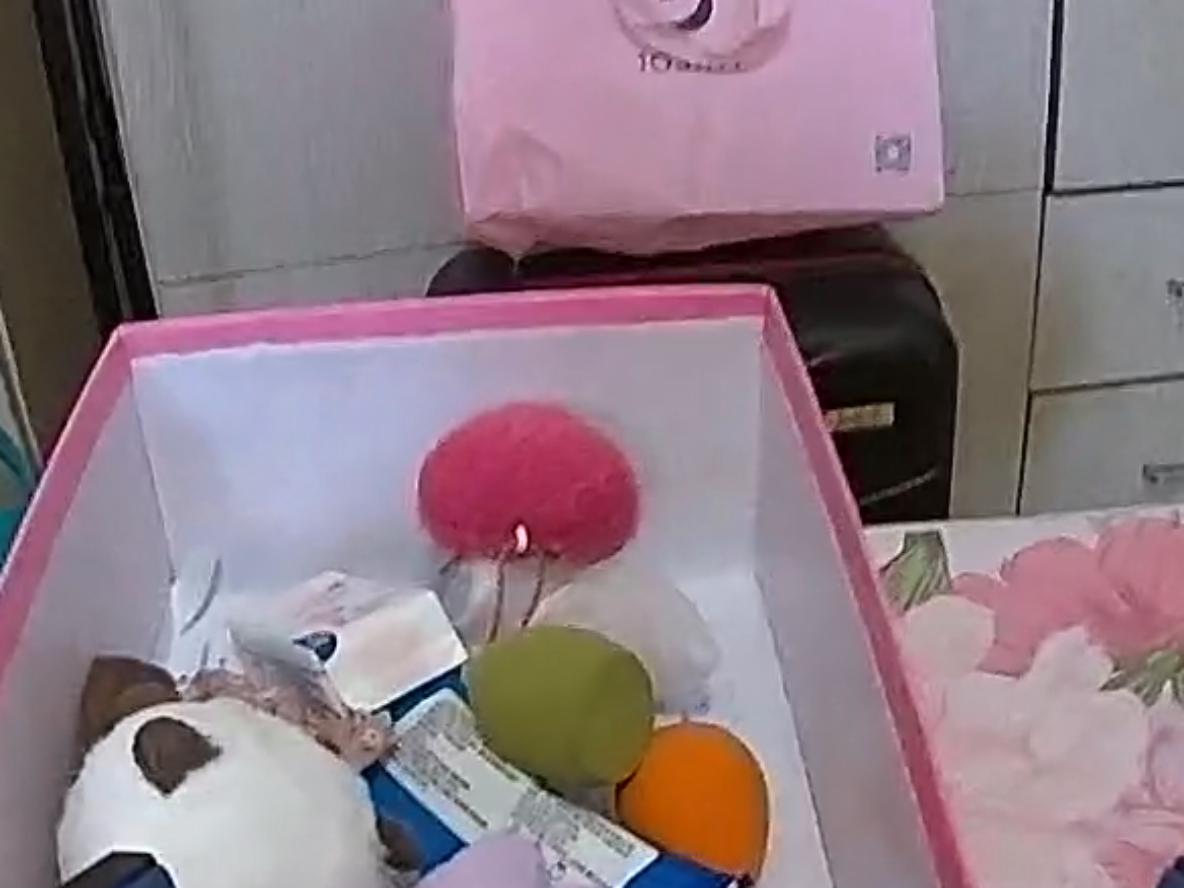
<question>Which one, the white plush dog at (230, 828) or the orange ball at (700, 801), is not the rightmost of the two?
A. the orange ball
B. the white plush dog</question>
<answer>B</answer>
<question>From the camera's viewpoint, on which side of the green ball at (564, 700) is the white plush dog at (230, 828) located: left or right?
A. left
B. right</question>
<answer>A</answer>
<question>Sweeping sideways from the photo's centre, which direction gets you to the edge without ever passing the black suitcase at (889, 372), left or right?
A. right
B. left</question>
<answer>B</answer>
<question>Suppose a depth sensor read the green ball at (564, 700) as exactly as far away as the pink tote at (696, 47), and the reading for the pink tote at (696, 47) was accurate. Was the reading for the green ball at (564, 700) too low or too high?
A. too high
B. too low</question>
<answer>A</answer>
